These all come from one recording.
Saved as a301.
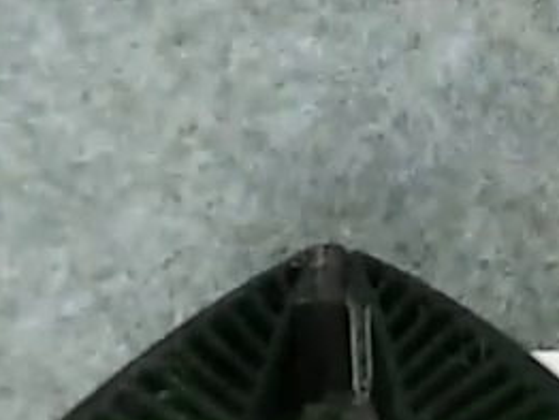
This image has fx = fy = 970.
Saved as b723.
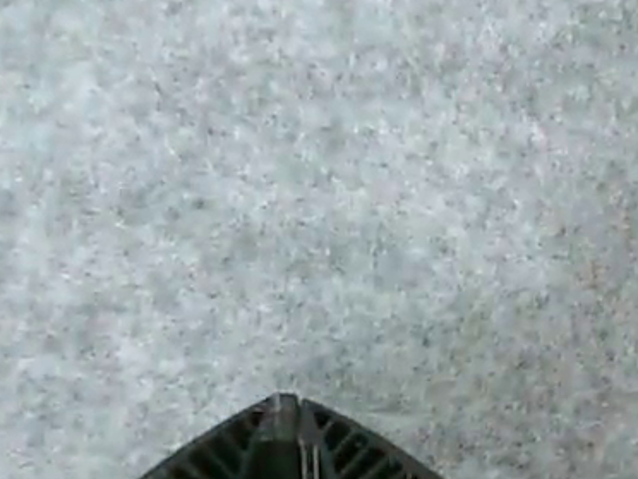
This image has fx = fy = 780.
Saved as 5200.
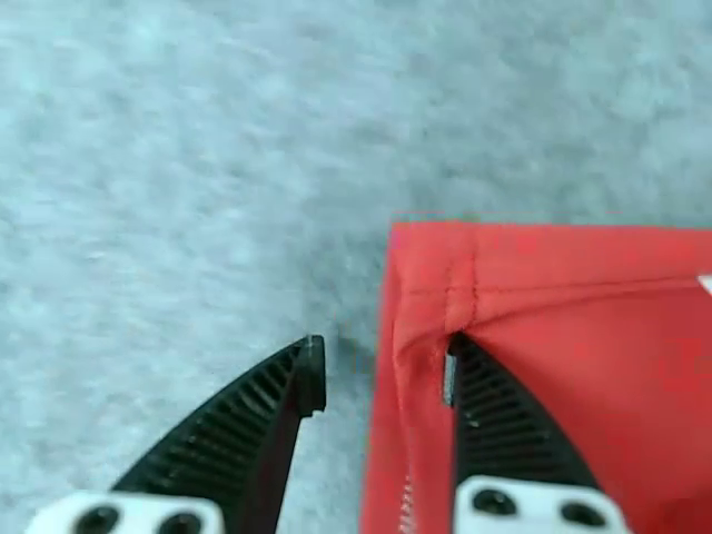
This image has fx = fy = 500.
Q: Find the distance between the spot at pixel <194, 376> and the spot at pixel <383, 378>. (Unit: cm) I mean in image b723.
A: About 3.4 centimeters.
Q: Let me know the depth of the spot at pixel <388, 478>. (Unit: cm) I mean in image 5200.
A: The camera is 12.7 centimeters from the spot at pixel <388, 478>.
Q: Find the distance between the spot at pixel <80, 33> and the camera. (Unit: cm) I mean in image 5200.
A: It's 12.8 centimeters away.
